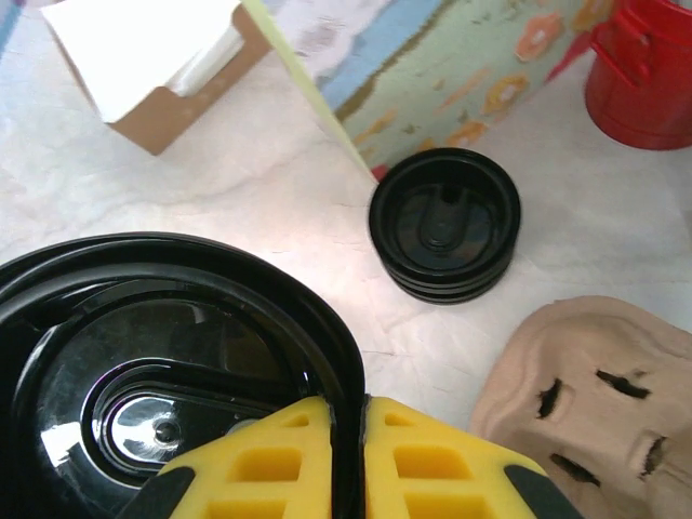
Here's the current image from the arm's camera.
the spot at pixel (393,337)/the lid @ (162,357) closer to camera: The lid @ (162,357)
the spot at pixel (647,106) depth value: 24 centimeters
